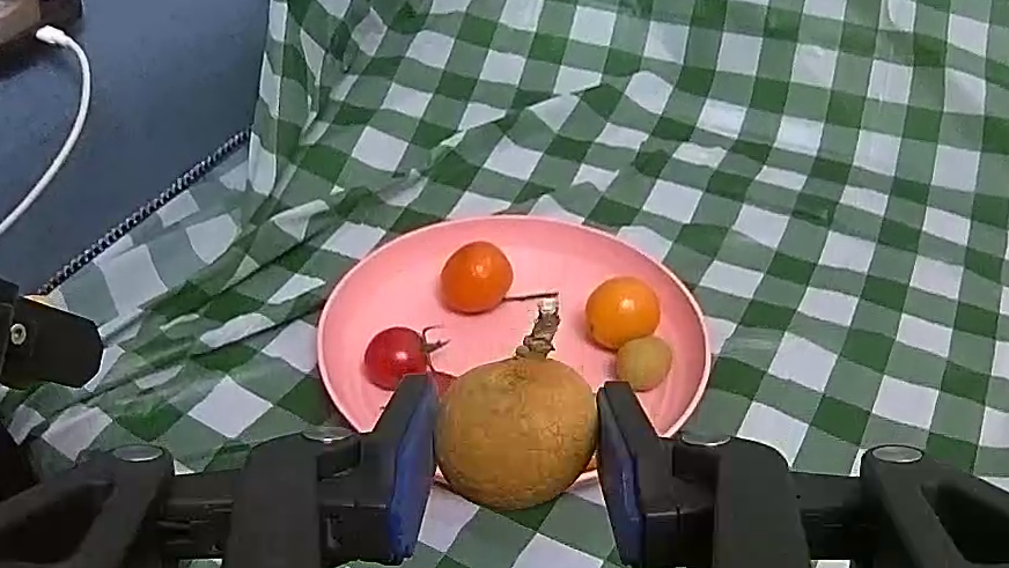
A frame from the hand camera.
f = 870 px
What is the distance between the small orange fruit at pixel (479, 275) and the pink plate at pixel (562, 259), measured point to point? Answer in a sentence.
My estimate is 2.5 inches.
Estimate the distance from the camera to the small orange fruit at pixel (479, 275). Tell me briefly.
18.5 inches or so.
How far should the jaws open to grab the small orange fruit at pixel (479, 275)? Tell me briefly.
Approximately 1.6 inches.
